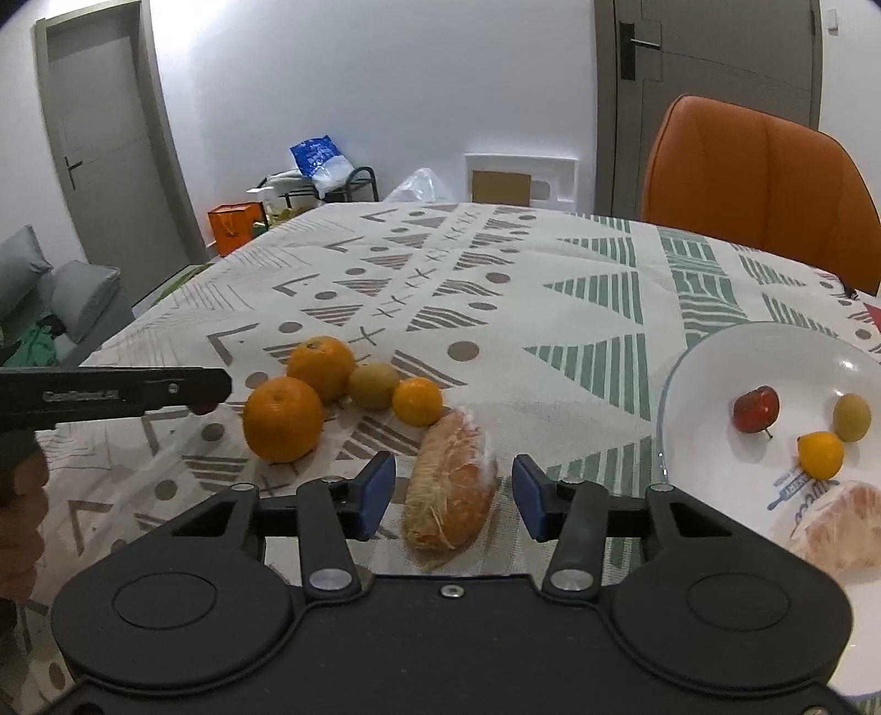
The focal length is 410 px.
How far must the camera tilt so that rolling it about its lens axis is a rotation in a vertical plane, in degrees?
about 40°
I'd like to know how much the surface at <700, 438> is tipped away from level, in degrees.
about 43°
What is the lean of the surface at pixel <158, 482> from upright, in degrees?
about 90°
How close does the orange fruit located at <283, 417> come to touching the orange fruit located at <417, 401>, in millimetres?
about 35 mm
